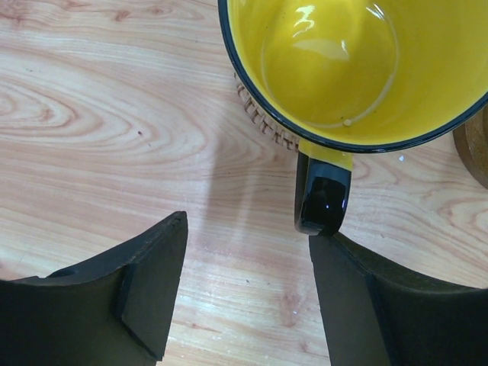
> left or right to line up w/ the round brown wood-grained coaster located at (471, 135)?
Right.
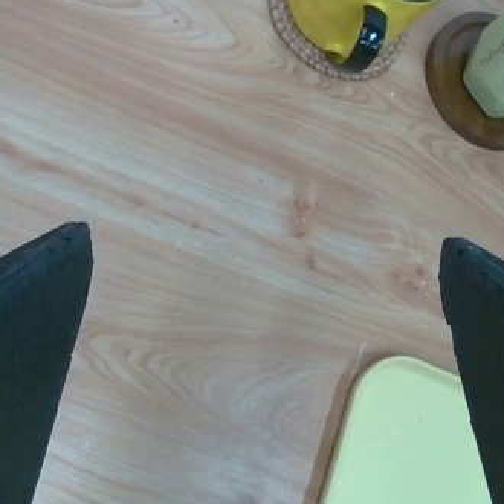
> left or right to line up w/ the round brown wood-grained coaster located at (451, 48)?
Right.
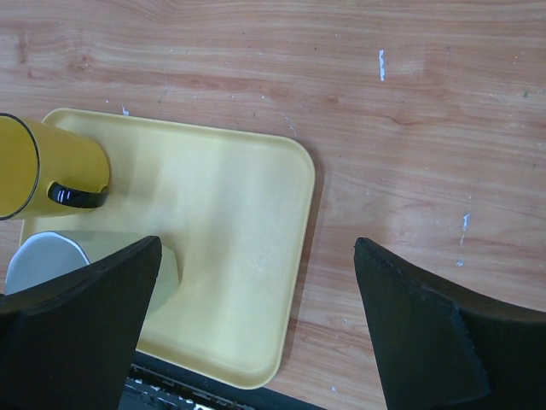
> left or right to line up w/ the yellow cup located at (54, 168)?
Left.
